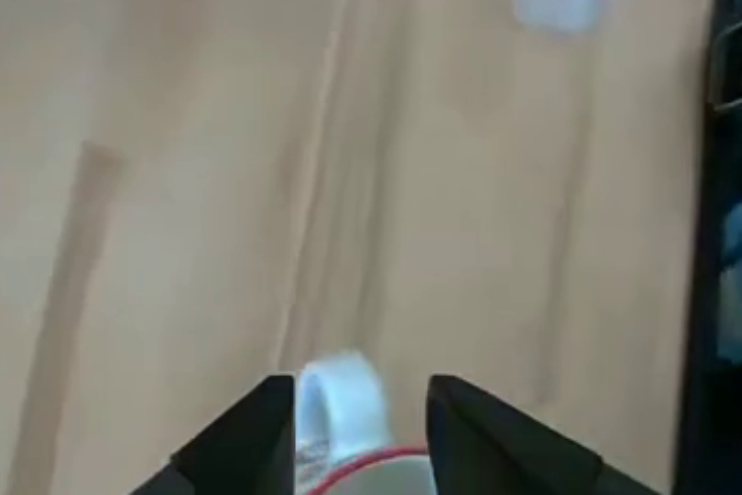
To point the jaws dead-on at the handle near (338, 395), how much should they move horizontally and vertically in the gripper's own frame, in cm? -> right by 0.4, down by 7.8
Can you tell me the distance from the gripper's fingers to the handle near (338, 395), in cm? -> 16.5
